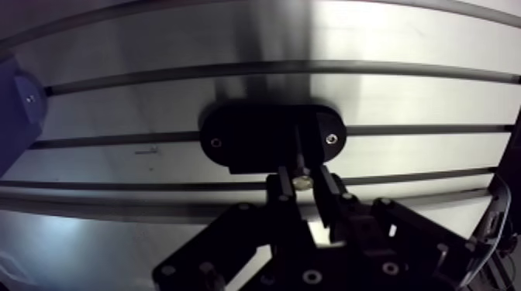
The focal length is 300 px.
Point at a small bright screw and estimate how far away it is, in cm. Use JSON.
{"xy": [215, 142], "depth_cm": 20.8}
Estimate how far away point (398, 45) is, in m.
0.17
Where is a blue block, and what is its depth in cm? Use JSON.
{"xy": [16, 108], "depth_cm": 18.5}
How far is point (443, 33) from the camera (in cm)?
16.4
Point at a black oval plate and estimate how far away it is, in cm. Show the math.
Location: (248, 139)
Opposite edges: (199, 138), (346, 138)
Apparent size = 346 - 199 = 147 px
Real size: about 10.4 cm
Depth = focal length * real size / apparent size = 300 * 10.4 / 147 = 21.2 cm
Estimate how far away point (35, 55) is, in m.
0.18
